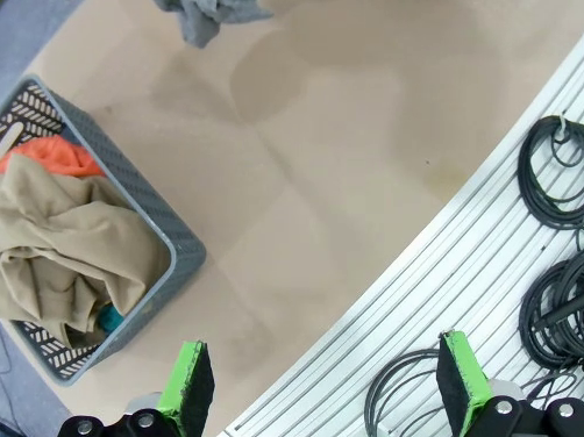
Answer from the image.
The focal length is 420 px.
the surface at (290, 415) distance from lens - 63 cm
the surface at (26, 84) camera distance - 41 cm
the surface at (282, 244) camera distance - 50 cm
direct distance the surface at (282, 244)–the surface at (341, 217) - 8 cm
which nearer the surface at (425, 85) vs the surface at (47, 289) - the surface at (47, 289)
the surface at (263, 116) z-depth - 50 cm
